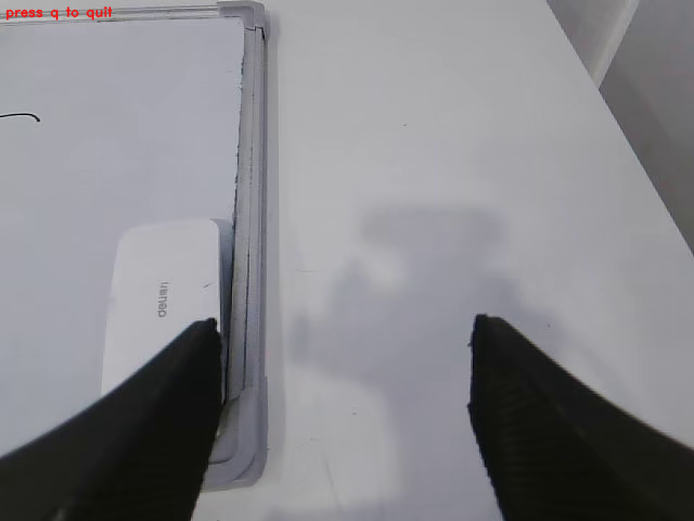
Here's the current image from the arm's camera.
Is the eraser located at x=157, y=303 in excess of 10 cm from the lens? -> yes
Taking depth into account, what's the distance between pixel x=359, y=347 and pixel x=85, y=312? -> 16.8 cm
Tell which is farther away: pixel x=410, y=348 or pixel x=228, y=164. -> pixel x=228, y=164
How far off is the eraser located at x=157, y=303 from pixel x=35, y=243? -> 12.4 cm
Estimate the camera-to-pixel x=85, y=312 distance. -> 32.5 cm
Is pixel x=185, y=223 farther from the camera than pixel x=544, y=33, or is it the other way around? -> pixel x=544, y=33
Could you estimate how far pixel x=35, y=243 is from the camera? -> 35.4 cm
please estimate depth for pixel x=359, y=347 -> 32.1 cm
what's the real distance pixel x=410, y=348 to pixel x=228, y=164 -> 19.2 cm
